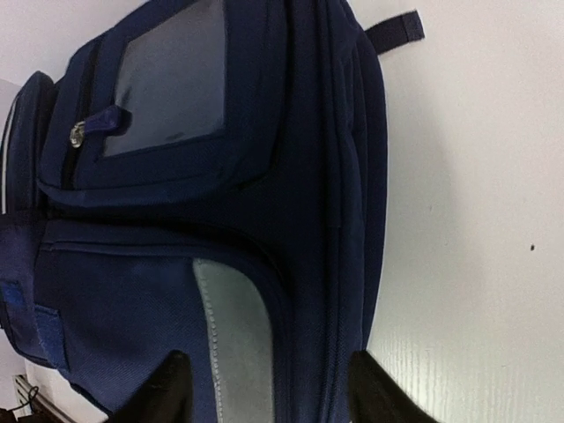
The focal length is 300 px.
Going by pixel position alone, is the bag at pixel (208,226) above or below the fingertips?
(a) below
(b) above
(b) above
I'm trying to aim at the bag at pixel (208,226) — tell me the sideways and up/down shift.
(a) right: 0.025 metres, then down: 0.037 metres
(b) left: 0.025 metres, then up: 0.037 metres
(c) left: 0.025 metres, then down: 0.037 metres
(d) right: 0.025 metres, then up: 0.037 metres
(b) left: 0.025 metres, then up: 0.037 metres
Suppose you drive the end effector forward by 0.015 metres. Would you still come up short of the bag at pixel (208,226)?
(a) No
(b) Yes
(b) Yes
